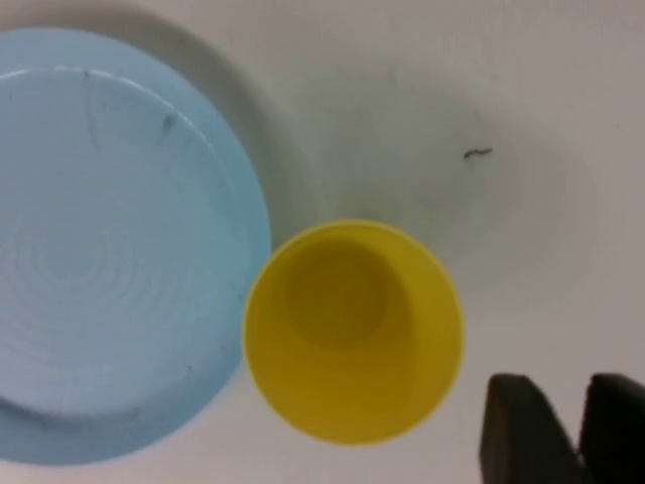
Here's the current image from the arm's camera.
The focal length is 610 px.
Q: What is the distance between the plate near (110, 242) and the spot at pixel (158, 247), measured point to point?
A. 0.022 meters B. 0.007 meters C. 0.012 meters
A: A. 0.022 meters
Q: Check whether the distance from the camera to the plate near (110, 242) exceeds 0.17 meters.
A. Yes B. No
A: A. Yes
Q: depth of the spot at pixel (68, 418)
A. 0.111 meters B. 0.068 meters C. 0.297 meters D. 0.182 meters
A: C. 0.297 meters
